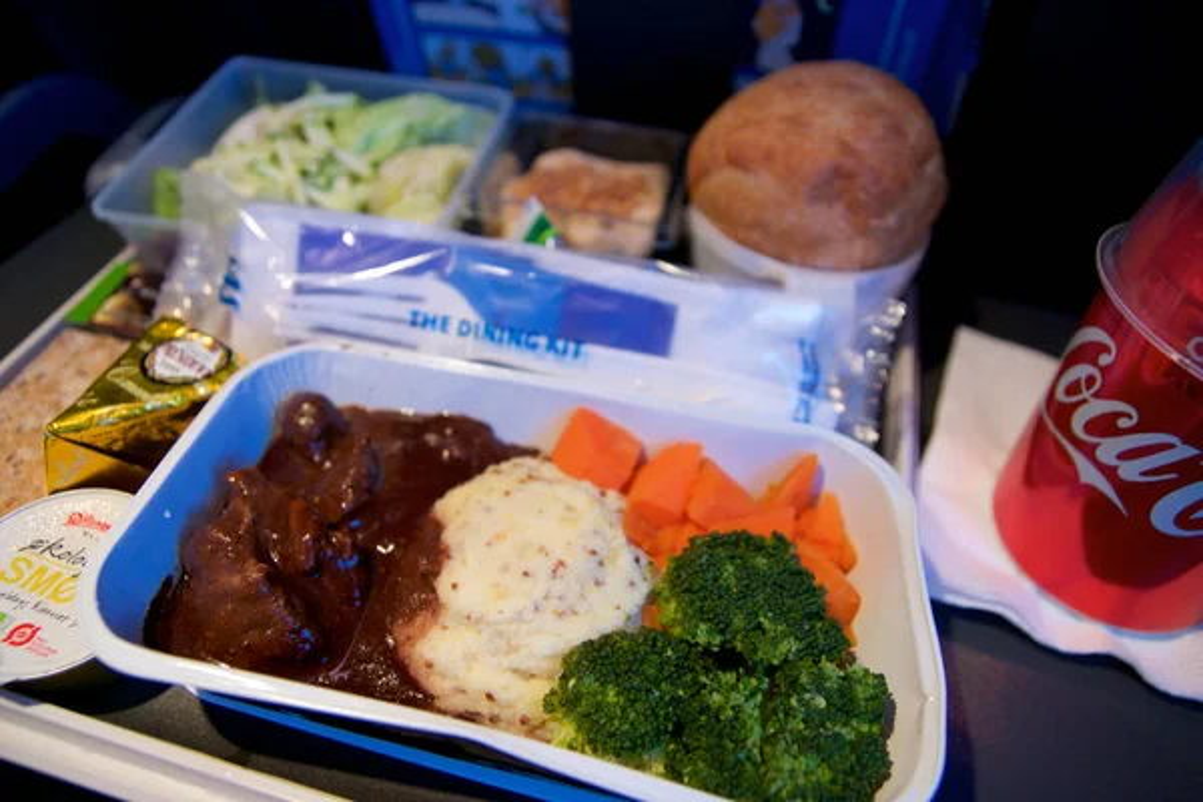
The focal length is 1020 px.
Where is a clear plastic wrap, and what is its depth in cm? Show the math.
Position in the image: (528, 313)
Edges: (179, 259), (889, 367)
Apparent size = √((889 - 179)² + (367 - 259)²) = 718 px
Actual size ≈ 20.4 cm
Distance from the camera = focal length · actual size / apparent size = 1020 · 20.4 / 718 = 29.0 cm
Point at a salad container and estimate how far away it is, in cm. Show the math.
Position in the image: (241, 101)
Edges: (93, 201), (506, 93)
Apparent size = √((506 - 93)² + (201 - 93)²) = 427 px
Actual size ≈ 14.9 cm
Distance from the camera = focal length · actual size / apparent size = 1020 · 14.9 / 427 = 35.6 cm
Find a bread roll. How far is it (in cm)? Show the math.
Position in the image: (821, 167)
Edges: (688, 161), (943, 173)
Apparent size = √((943 - 688)² + (173 - 161)²) = 255 px
Actual size ≈ 7.0 cm
Distance from the camera = focal length · actual size / apparent size = 1020 · 7.0 / 255 = 28.0 cm
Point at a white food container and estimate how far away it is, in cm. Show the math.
Position in the image: (803, 279)
Edges: (692, 247), (901, 295)
Apparent size = √((901 - 692)² + (295 - 247)²) = 214 px
Actual size ≈ 6.0 cm
Distance from the camera = focal length · actual size / apparent size = 1020 · 6.0 / 214 = 28.6 cm
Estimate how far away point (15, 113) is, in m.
0.354
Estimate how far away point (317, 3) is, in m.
0.352
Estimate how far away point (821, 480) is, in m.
0.260
